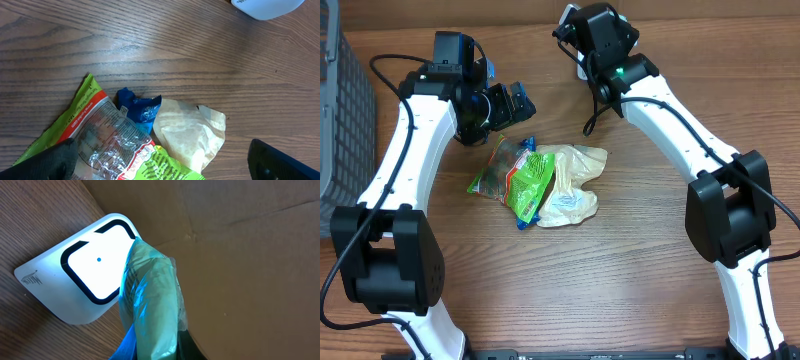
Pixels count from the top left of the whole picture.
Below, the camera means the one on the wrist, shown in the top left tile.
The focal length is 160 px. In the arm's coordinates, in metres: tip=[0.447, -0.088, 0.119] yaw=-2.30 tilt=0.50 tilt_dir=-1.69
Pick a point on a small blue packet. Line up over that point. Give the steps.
Small blue packet: pixel (140, 108)
Spot straight below the gripper: (123, 105)
Offset right in the image: about 0.016 m
Offset up in the image: about -0.002 m
Image right, in the arm's axes = (cos(yaw), sin(yaw)) = (cos(-2.30), sin(-2.30)) = (-0.666, -0.746)
Image up, in the arm's axes = (-sin(yaw), cos(yaw)) = (0.746, -0.666)
Move = offset right * image right + offset up * image up = 0.016 * (-0.666, -0.746) + (-0.002) * (0.746, -0.666) = (-0.012, -0.011) m
Goal = tip + move = (0.447, -0.088) + (-0.012, -0.011) = (0.435, -0.099) m
Distance to move = sqrt((-0.012)^2 + (-0.011)^2) = 0.016 m
Lined up before the move (within 0.02 m)? 0.016 < 0.02, so yes
